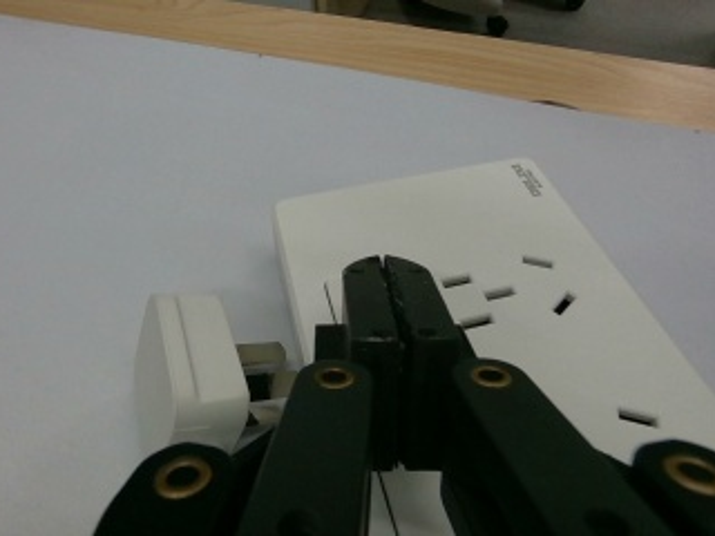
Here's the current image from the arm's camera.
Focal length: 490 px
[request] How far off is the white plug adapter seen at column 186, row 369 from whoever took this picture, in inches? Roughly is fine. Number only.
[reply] 4
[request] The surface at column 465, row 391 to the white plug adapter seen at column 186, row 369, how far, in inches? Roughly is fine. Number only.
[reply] 2
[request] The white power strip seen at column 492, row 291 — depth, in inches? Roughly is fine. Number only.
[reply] 5
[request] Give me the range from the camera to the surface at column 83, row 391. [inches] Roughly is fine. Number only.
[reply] 5
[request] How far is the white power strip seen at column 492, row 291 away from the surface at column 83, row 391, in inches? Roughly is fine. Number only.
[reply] 4
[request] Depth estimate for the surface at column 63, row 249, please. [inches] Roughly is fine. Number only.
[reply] 6
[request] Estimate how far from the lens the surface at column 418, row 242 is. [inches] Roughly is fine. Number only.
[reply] 5
